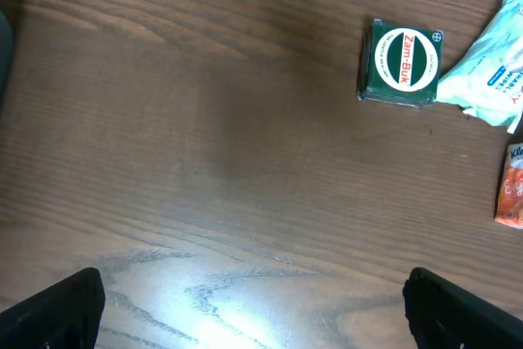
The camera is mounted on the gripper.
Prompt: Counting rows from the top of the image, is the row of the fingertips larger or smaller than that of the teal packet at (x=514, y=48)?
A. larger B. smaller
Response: A

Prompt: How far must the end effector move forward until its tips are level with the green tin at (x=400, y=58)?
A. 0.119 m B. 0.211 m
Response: B

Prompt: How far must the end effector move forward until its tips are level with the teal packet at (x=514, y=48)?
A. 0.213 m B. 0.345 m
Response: A

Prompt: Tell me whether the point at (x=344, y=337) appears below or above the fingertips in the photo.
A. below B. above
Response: A

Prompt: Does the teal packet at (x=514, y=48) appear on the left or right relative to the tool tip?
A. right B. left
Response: A

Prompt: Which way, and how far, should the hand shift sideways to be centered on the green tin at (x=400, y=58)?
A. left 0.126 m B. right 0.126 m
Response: B

